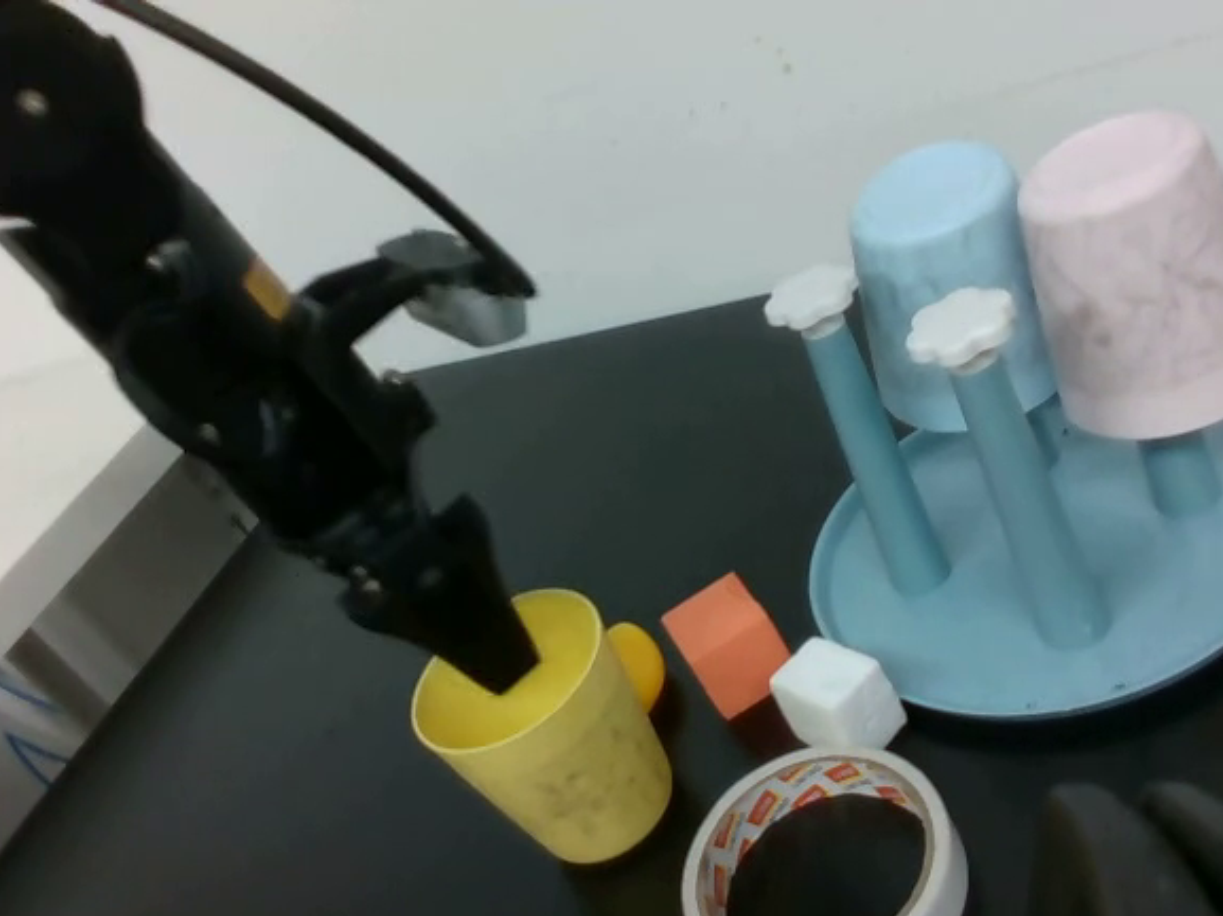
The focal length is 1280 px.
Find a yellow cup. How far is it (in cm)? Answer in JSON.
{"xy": [562, 751], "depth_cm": 38.9}
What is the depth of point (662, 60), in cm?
61.8
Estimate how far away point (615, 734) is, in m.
0.401
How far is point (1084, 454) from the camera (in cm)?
45.8
